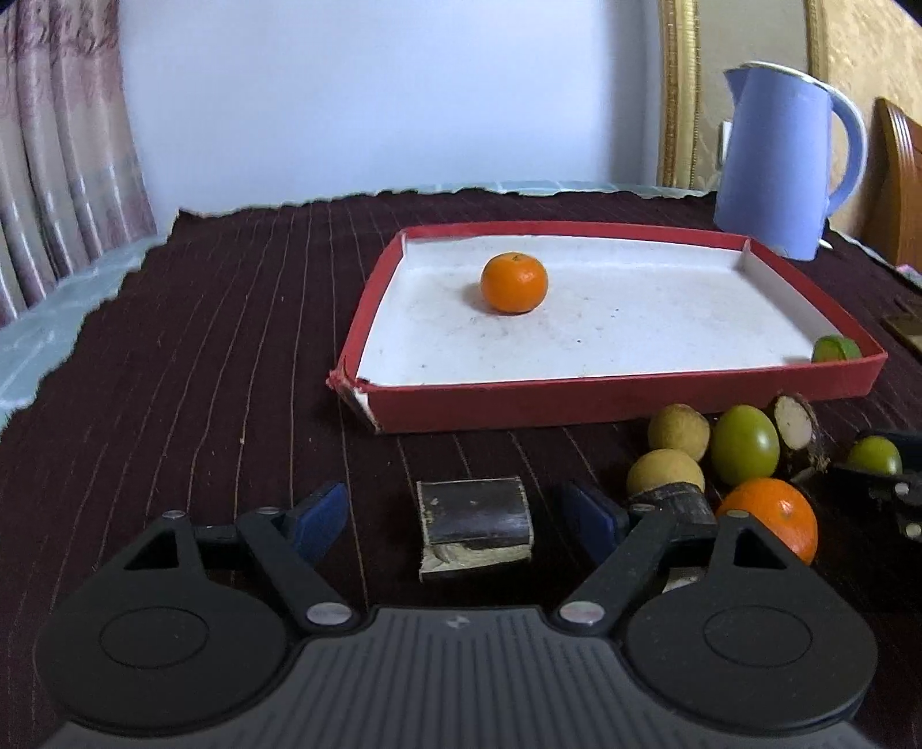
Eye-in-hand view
The dark cut chunk located at (476,522) has a width of 0.031m.
The estimated depth of the dark cut chunk located at (476,522) from the camera is 0.116m.
